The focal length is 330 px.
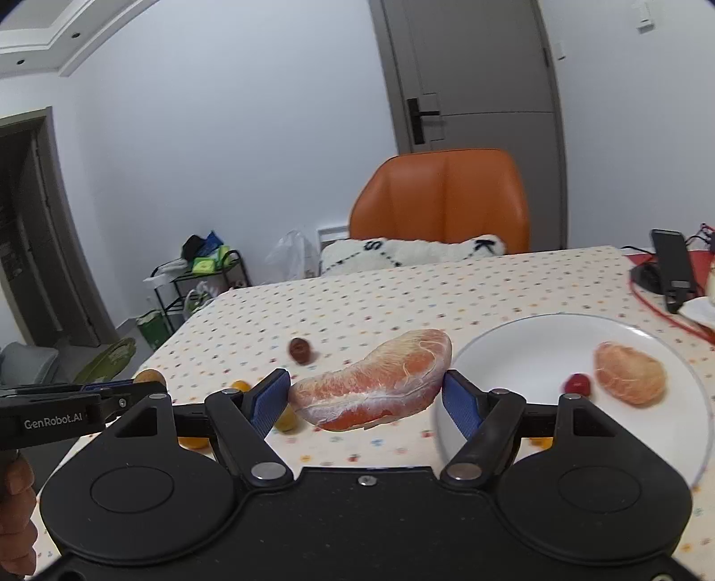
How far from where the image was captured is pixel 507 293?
38.6 centimetres

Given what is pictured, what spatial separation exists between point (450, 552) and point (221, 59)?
2.056 metres

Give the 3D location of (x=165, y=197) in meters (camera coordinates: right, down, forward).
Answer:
(-1.284, -0.619, 1.768)

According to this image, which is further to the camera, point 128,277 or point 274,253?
point 128,277

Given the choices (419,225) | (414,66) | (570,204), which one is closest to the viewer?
(419,225)

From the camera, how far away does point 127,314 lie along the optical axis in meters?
2.250

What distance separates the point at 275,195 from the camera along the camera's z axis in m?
1.703

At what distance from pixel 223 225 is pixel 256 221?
226 mm

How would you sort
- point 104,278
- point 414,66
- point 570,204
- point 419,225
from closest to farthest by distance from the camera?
point 419,225 → point 414,66 → point 570,204 → point 104,278

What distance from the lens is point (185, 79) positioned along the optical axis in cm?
142.4

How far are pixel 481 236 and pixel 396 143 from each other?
3.440ft

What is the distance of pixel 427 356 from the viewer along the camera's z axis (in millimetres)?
133

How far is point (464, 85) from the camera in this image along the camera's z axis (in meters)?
1.327

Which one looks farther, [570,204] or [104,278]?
[104,278]

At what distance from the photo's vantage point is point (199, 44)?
1.320 meters

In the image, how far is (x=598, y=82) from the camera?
2.853 ft

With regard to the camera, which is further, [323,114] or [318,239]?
[318,239]

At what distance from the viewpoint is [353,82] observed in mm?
1394

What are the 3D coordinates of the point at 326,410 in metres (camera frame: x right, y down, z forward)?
(-0.015, 0.042, 0.118)

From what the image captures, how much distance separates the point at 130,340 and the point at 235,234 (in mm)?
1311

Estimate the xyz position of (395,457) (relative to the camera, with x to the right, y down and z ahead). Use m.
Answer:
(0.019, 0.113, 0.213)

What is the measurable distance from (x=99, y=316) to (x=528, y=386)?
113.43 inches

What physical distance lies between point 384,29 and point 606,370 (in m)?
1.696
